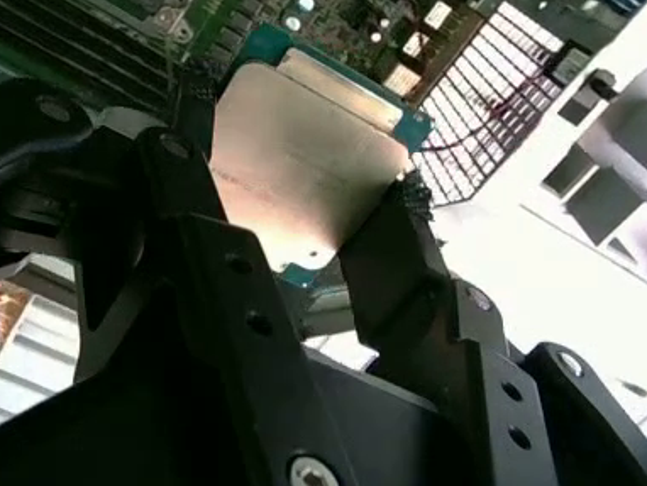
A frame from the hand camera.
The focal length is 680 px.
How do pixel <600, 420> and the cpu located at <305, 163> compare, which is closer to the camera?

pixel <600, 420>

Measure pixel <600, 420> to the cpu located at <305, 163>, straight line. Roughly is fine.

8 centimeters

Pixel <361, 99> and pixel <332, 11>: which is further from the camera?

pixel <332, 11>

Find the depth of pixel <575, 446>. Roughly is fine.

11 centimeters

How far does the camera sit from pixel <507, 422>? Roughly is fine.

9 centimeters

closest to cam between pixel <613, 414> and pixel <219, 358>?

pixel <219, 358>

